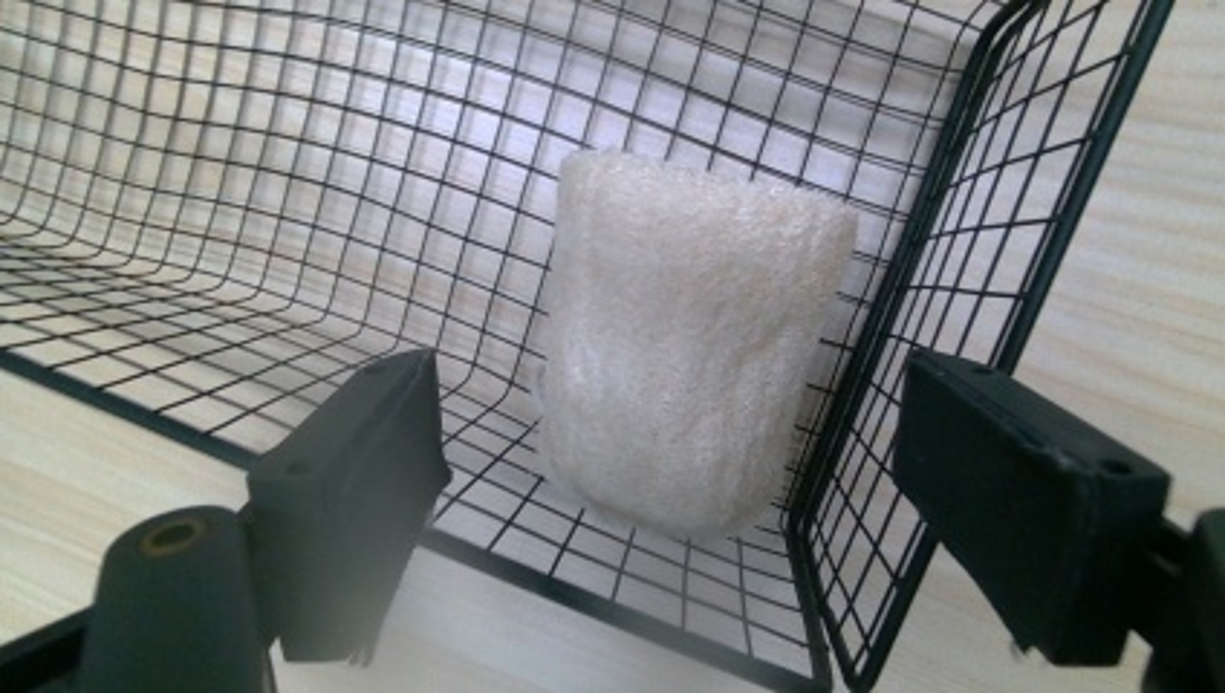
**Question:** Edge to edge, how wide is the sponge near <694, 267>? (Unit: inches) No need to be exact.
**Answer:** 2in

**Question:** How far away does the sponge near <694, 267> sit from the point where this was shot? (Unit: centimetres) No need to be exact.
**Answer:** 12cm

